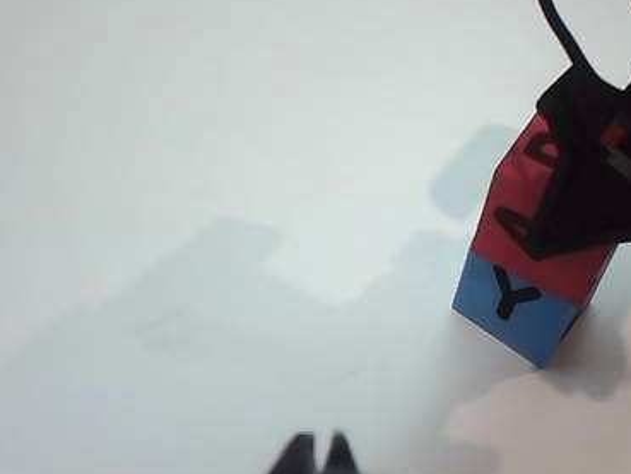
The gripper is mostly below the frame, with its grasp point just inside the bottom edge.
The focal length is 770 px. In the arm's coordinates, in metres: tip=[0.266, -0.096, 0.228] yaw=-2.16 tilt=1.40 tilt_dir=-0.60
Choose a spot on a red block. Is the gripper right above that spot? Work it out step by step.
Red block: at (570, 276)
Spot straight below the gripper: below the picture
Gap right in the picture ≈ 0.087 m
Gap up in the picture ≈ 0.161 m
Picture right, in the arm's axes = (cos(yaw), sin(yaw)) = (cos(-2.16), sin(-2.16)) = (-0.556, -0.831)
Picture up, in the arm's axes = (-sin(yaw), cos(yaw)) = (0.831, -0.556)
Move = gap right * picture right + gap up * picture up = 0.087 * (-0.556, -0.831) + 0.161 * (0.831, -0.556) = (0.085, -0.162) m
Target = tip + move = (0.266, -0.096) + (0.085, -0.162) = (0.351, -0.258) m
Distance to move = sqrt(0.085^2 + (-0.162)^2) = 0.183 m
Lined up (within 0.02 m)? 0.183 >= 0.02, so no
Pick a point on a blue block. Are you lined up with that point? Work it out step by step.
Blue block: at (512, 310)
Spot straight below the gripper: below the picture
Gap right in the picture ≈ 0.072 m
Gap up in the picture ≈ 0.172 m
Picture right, in the arm's axes = (cos(yaw), sin(yaw)) = (cos(-2.16), sin(-2.16)) = (-0.556, -0.831)
Picture up, in the arm's axes = (-sin(yaw), cos(yaw)) = (0.831, -0.556)
Move = gap right * picture right + gap up * picture up = 0.072 * (-0.556, -0.831) + 0.172 * (0.831, -0.556) = (0.103, -0.155) m
Target = tip + move = (0.266, -0.096) + (0.103, -0.155) = (0.369, -0.251) m
Distance to move = sqrt(0.103^2 + (-0.155)^2) = 0.186 m
Lined up (within 0.02 m)? 0.186 >= 0.02, so no
